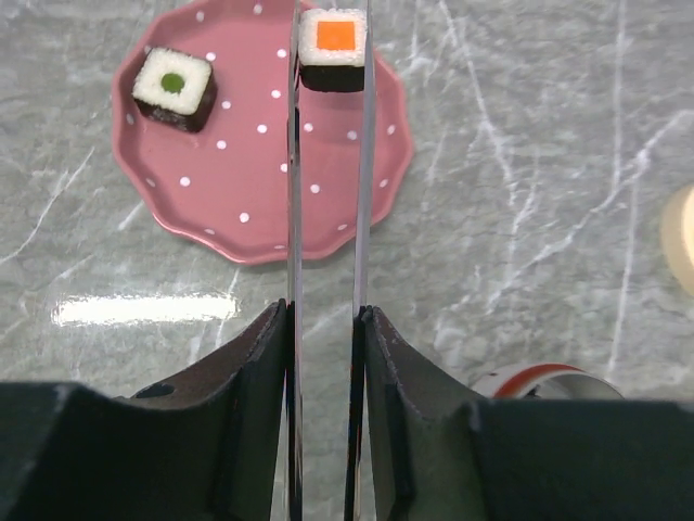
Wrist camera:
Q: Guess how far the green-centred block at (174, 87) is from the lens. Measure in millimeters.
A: It's about 261 mm away.
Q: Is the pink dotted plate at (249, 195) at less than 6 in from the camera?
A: No.
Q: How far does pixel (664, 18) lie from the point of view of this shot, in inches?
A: It's about 16.3 in away.
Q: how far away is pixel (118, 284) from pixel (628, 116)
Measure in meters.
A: The distance is about 0.440 m.
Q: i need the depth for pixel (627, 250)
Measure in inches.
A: Looks like 13.8 in.
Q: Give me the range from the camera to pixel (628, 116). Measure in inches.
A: Pixel (628, 116) sits about 15.0 in away.
